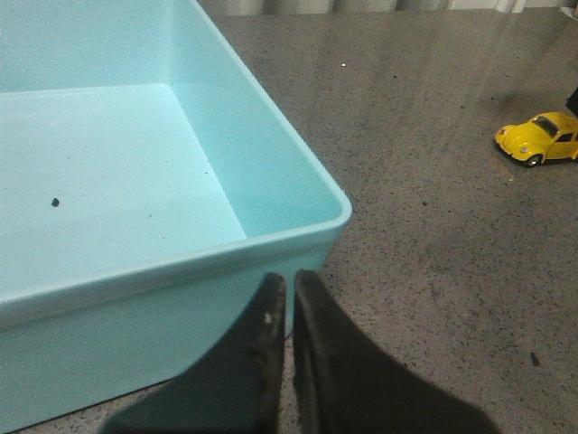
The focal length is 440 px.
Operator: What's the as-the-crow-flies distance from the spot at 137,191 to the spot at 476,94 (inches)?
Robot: 16.8
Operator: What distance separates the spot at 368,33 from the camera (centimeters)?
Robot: 64.0
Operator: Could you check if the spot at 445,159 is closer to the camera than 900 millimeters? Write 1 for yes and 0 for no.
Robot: 1
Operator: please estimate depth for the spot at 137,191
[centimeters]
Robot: 31.5
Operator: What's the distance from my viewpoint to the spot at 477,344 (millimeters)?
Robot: 276
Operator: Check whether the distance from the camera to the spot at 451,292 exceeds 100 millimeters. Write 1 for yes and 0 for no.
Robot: 1
